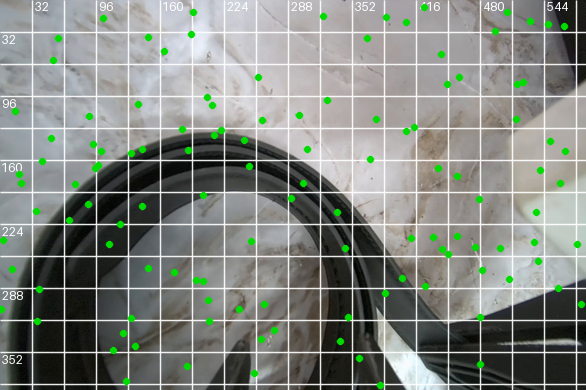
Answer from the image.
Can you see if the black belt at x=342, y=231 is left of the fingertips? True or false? False
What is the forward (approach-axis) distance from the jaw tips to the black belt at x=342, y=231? Approximately 27 millimetres
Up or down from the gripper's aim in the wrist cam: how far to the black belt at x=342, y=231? Up 36 millimetres
